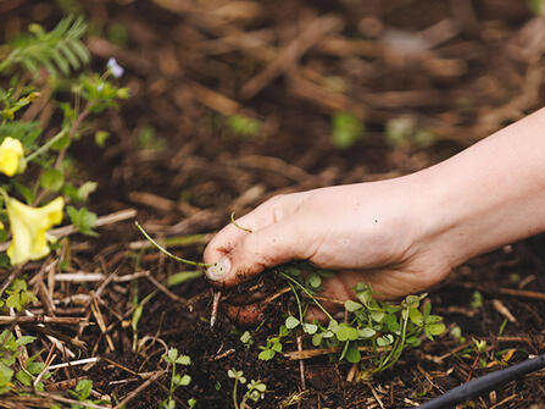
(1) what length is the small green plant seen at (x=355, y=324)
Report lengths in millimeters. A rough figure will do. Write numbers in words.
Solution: one hundred twenty-five millimetres
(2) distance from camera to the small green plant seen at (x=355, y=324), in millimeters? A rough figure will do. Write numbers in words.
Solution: five hundred thirteen millimetres
